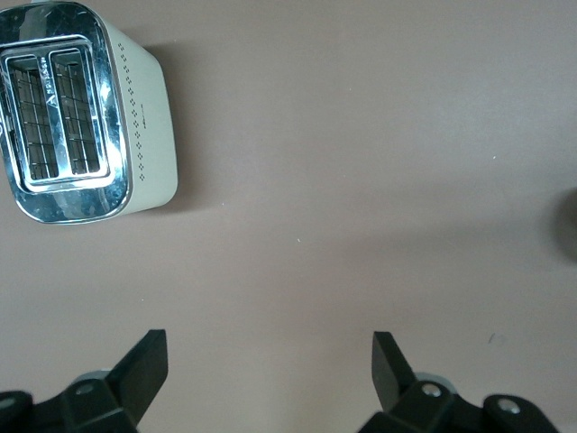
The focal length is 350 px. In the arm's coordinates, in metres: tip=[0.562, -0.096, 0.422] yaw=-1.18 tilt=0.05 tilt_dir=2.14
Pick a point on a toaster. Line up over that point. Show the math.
Toaster: pixel (87, 137)
Going straight down, the gripper lands at: (298, 232)
Offset right in the image ≈ -0.260 m
Offset up in the image ≈ 0.144 m
Image right, in the arm's axes = (cos(yaw), sin(yaw)) = (cos(-1.18), sin(-1.18)) = (0.381, -0.925)
Image up, in the arm's axes = (-sin(yaw), cos(yaw)) = (0.925, 0.381)
Move = offset right × image right + offset up × image up = -0.260 × (0.381, -0.925) + 0.144 × (0.925, 0.381) = (0.034, 0.295) m
Target = tip + move = (0.562, -0.096) + (0.034, 0.295) = (0.596, 0.199) m
Distance to move = √(0.034² + 0.295²) = 0.297 m
Lined up to begin with (within 0.02 m)? 0.297 ≥ 0.02, so no
